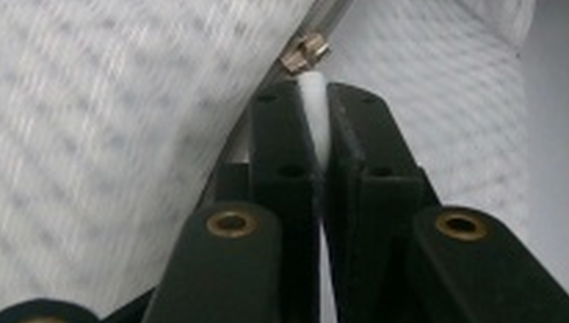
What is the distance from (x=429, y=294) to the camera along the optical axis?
7.1cm

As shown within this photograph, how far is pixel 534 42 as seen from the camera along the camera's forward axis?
0.698ft

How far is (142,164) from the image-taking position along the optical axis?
13.8 centimetres

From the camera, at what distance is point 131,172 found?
0.138 m

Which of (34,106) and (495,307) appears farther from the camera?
(34,106)

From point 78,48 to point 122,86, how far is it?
0.014m

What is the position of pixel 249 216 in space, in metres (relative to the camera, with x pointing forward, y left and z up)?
(0.080, 0.005, -0.007)

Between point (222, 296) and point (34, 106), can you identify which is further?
point (34, 106)

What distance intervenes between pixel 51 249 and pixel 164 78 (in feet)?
0.153

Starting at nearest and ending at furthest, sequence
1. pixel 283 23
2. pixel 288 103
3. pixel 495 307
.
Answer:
pixel 495 307, pixel 288 103, pixel 283 23

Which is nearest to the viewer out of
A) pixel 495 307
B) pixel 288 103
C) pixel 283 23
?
pixel 495 307

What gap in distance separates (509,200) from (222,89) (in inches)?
3.51

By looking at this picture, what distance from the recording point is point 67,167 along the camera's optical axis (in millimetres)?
134

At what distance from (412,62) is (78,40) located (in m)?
0.096

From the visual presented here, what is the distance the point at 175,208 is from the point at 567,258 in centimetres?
12.2

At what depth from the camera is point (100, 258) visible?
0.438 ft

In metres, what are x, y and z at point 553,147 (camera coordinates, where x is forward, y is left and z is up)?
(0.199, -0.089, 0.005)

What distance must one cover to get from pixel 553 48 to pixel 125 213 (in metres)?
0.164

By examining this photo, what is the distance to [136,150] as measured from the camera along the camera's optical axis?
0.455 feet

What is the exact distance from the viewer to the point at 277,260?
0.071 meters

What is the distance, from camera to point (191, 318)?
0.199 ft

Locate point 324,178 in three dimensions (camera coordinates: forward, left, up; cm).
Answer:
(10.2, -0.7, -0.3)

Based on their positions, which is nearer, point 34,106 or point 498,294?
point 498,294
